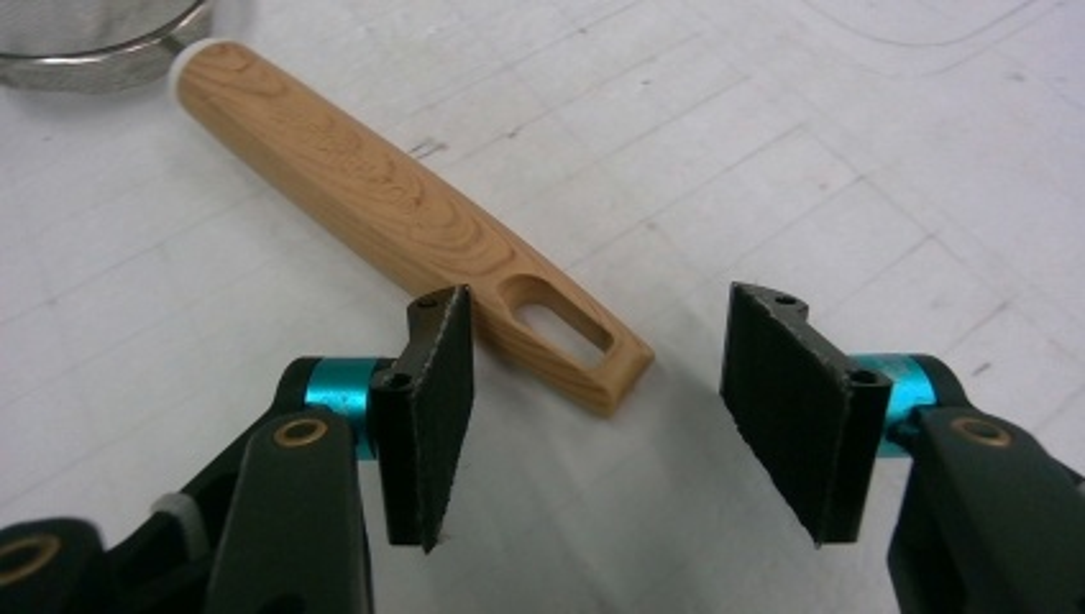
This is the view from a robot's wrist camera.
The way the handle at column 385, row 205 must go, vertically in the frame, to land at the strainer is up.
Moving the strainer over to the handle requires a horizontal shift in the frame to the right.
